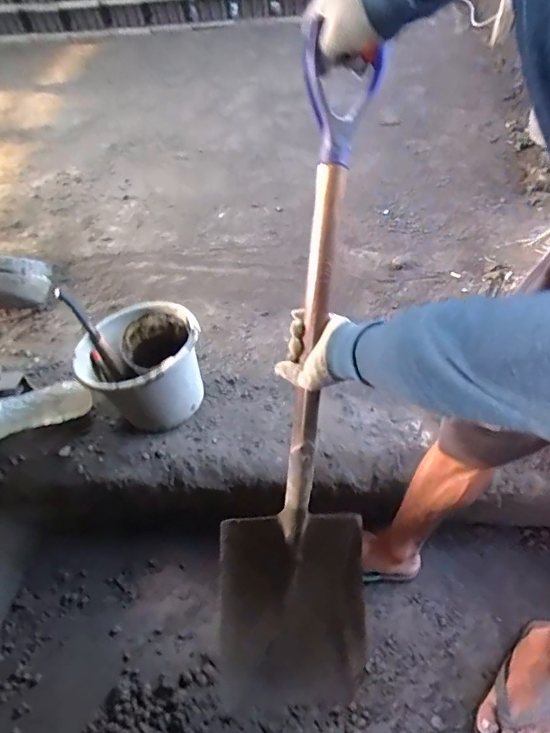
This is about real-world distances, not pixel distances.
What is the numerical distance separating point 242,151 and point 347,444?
4.703ft

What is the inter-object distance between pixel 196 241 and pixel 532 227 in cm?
105.3

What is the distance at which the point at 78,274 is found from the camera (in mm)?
1453

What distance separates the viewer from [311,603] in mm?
683

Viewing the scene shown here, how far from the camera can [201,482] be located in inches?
36.43

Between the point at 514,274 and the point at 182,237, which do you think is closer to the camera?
the point at 514,274

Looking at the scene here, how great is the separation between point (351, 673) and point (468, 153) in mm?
1771

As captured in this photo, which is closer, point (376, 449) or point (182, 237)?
point (376, 449)

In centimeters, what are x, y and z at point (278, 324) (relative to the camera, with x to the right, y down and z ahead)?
(1.0, -11.7, 124.8)

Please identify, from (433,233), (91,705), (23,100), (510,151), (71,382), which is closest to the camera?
(91,705)

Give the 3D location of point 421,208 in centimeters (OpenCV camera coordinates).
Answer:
(50.8, -54.8, 155.5)

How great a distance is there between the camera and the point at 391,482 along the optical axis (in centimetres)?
91.9

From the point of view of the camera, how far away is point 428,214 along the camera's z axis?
1.53 m

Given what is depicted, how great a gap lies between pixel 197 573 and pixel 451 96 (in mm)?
2244

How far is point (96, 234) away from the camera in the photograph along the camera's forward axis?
1.55 meters

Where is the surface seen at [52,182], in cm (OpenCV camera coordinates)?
(-87.0, -71.8, 175.5)

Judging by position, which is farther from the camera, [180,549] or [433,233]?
[433,233]

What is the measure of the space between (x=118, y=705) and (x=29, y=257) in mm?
1276

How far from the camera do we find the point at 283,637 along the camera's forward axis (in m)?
0.66

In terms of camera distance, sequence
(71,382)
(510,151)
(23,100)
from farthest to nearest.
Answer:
(23,100), (510,151), (71,382)

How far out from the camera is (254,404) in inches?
41.15

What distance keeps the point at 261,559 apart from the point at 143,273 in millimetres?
1028

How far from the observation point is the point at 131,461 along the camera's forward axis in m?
0.95
